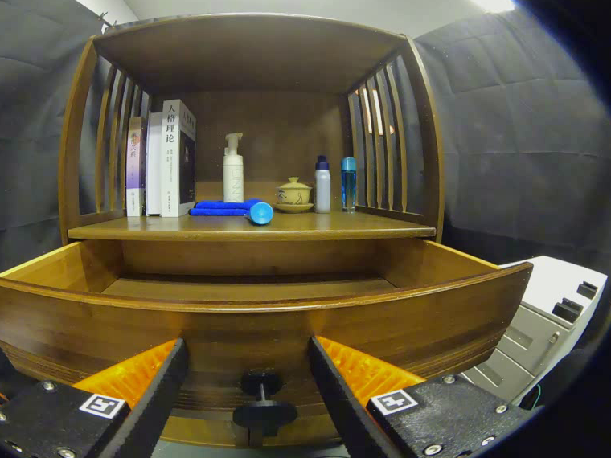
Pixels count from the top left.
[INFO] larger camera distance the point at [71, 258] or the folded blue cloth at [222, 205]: the folded blue cloth at [222, 205]
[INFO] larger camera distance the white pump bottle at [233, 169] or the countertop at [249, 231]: the white pump bottle
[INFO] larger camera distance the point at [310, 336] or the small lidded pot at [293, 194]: the small lidded pot at [293, 194]
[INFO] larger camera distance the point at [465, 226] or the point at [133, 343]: the point at [465, 226]
